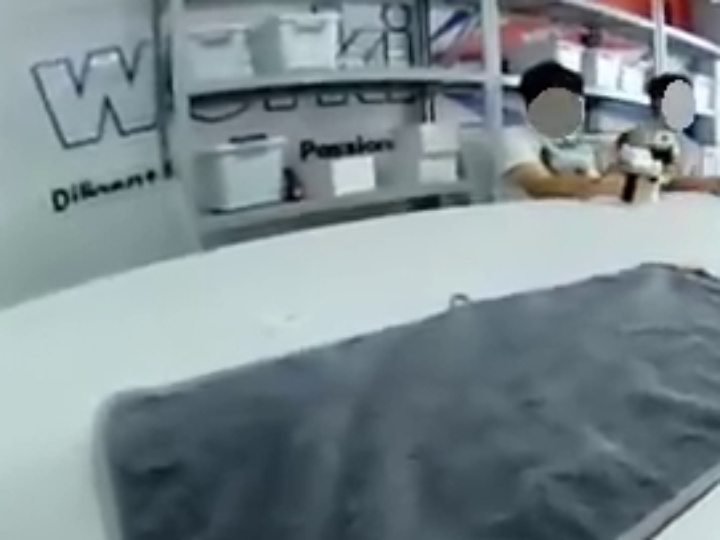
> Are the camera and point [577, 333] separated by more than 0.9ft? Yes or no?
yes
> distance point [357, 41] and point [269, 301]
Reply in plain English.
Taking depth into account, point [357, 41] and point [269, 301] are 8.7ft apart.
> depth from camera for point [357, 41]
Reply in plain English.
The depth of point [357, 41] is 9.7ft.
> distance camera point [243, 65]
Reply in plain English.
Relative to the camera, point [243, 65] sits at a depth of 7.3ft.
> Camera-to-point [296, 219] range? Reply in plain English.
The distance from the camera to point [296, 219] comes out to 8.6ft.
